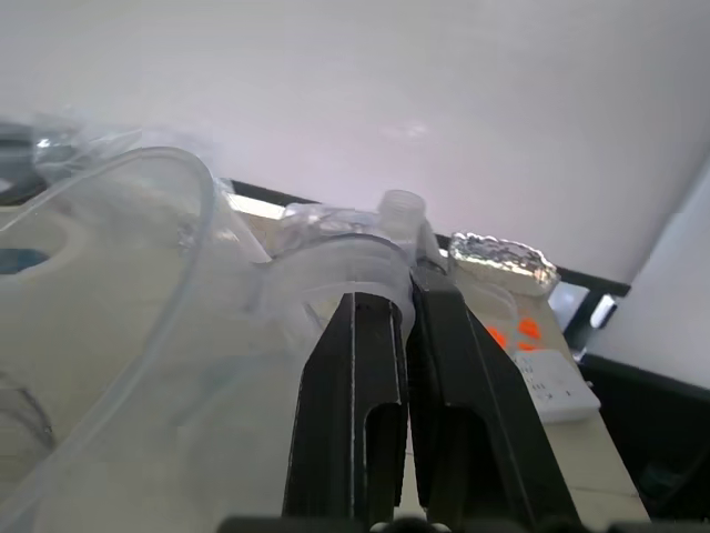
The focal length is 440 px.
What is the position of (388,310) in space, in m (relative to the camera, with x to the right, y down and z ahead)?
(0.007, 0.008, 0.076)

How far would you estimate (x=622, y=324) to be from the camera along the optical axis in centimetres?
87.2

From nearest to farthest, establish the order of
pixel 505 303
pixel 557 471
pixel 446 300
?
pixel 557 471
pixel 446 300
pixel 505 303

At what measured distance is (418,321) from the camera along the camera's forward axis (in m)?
0.076

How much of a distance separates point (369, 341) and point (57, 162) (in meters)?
0.707

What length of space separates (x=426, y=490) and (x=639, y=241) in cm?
89.8

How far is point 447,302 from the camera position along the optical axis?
0.257 feet

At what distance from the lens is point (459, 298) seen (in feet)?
0.264

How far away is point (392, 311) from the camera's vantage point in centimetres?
7.6

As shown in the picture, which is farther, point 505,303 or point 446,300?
point 505,303

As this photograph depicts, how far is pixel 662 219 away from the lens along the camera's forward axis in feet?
2.535

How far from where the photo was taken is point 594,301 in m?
0.868

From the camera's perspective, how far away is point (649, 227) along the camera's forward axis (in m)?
0.783

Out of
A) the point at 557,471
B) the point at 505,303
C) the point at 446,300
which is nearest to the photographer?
the point at 557,471

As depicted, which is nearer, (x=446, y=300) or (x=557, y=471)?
(x=557, y=471)

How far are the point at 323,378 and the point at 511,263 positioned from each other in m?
0.609

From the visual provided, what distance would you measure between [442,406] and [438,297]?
24mm

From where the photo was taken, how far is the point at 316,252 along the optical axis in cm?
9.3

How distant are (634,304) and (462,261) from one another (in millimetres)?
470

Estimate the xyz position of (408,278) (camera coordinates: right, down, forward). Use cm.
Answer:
(1.1, 0.2, 8.6)

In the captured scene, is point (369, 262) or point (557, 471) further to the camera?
point (369, 262)

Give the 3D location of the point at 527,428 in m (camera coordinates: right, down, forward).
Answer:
(0.024, 0.022, 0.059)
